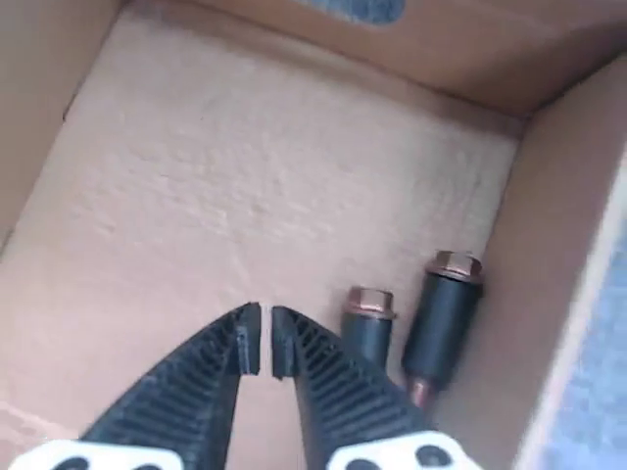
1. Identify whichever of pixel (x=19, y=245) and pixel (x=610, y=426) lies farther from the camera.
Pixel (x=19, y=245) sits farther back.
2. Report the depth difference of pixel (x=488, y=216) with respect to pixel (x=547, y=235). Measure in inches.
Close to 1.7 inches.
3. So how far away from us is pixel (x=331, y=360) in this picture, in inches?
The depth is 4.0 inches.
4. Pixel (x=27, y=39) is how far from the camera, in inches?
6.3 inches, roughly.
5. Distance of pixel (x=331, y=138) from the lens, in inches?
Maybe 7.2 inches.
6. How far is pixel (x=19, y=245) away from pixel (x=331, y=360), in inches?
Close to 6.2 inches.
